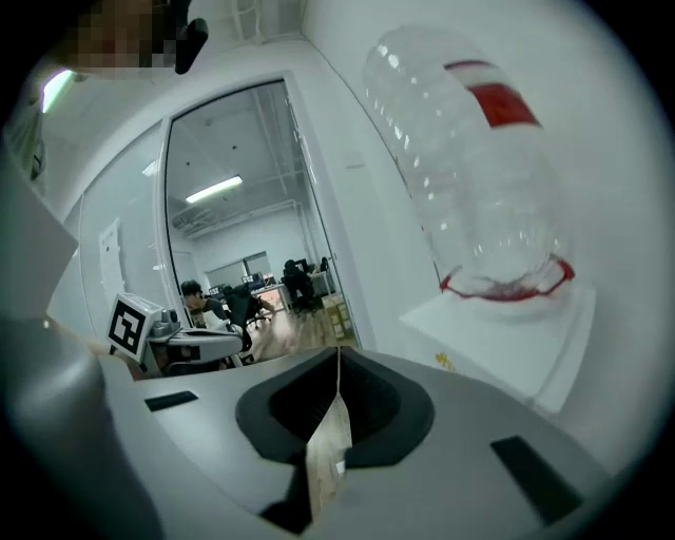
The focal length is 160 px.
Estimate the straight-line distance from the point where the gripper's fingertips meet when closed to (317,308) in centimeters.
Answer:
357.7

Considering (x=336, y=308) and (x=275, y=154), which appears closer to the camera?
(x=336, y=308)

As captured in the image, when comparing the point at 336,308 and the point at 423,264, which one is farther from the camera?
the point at 336,308

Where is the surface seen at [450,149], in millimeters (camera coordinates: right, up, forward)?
(295, 313, 306)

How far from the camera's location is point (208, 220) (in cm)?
360.2

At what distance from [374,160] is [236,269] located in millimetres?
4520

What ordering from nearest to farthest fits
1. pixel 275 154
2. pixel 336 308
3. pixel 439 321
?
pixel 439 321 < pixel 336 308 < pixel 275 154

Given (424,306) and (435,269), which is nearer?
(424,306)

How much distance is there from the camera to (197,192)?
2.25 metres

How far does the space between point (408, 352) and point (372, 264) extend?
0.52 m

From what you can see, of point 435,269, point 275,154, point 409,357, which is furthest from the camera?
point 275,154

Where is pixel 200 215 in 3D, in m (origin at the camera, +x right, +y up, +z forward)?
(-3.731, 1.451, 3.432)

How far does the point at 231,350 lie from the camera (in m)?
0.19

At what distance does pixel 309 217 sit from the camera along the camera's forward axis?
4055 millimetres

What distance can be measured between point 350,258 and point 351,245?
0.218ft

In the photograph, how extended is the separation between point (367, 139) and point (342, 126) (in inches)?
9.55

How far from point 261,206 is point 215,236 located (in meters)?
1.58

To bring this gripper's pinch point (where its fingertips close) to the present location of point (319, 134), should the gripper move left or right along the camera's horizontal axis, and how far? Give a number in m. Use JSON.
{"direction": "left", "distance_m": 0.096}

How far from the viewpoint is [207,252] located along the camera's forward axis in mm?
3795

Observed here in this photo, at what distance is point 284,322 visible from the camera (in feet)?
10.62

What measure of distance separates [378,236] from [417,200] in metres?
0.29

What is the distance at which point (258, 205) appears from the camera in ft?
12.80

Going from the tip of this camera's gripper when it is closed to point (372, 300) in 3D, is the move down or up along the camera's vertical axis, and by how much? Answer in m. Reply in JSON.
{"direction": "down", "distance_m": 0.104}

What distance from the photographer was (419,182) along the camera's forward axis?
46.8cm

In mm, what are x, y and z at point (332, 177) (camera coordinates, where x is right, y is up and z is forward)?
(-27, 456, 733)

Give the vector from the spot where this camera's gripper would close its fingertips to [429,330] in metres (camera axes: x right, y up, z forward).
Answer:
(0.153, -0.045, 0.118)

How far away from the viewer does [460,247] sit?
0.40m
